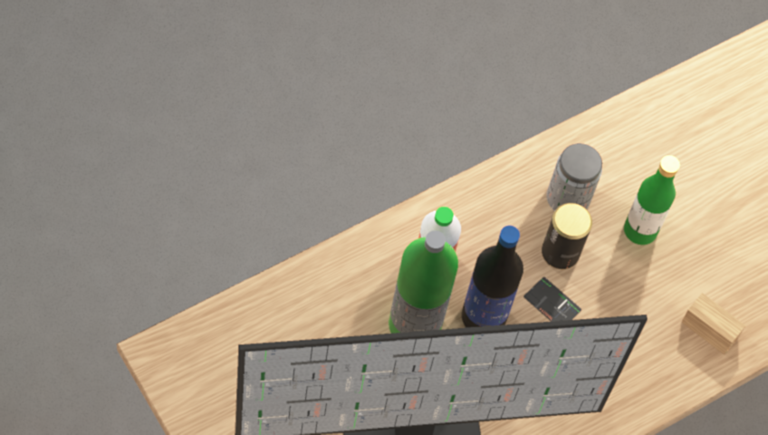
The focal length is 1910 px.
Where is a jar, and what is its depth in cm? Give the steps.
Position in the image: (575, 177)
Endpoints: (567, 202), (586, 145)
Size in the image = √((586 - 567)² + (202 - 145)²) = 60 px
Real size ≈ 10.3 cm
Depth = focal length · real size / size in the image = 1910 · 10.3 / 60 = 327.9 cm
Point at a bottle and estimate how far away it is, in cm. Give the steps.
Position in the image: (494, 282)
Endpoints: (472, 271), (518, 286)
Size in the image = √((518 - 472)² + (286 - 271)²) = 48 px
Real size ≈ 7.5 cm
Depth = focal length · real size / size in the image = 1910 · 7.5 / 48 = 298.4 cm
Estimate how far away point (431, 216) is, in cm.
308.6
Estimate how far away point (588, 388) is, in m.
2.878
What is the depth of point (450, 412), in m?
2.902
